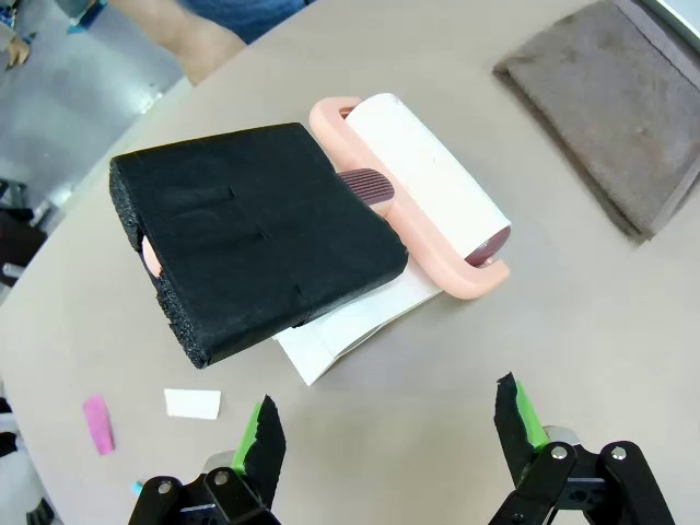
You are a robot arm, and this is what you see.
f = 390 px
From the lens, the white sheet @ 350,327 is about 16 cm away.
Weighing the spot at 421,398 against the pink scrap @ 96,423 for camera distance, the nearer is the spot at 421,398.
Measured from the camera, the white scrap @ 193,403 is 25 cm away.
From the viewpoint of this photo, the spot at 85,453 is 27 cm away.
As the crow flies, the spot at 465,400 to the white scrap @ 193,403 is 18 cm.
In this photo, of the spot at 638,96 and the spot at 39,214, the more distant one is the spot at 39,214.
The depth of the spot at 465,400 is 22 cm.
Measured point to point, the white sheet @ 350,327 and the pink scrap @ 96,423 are 26 cm apart.
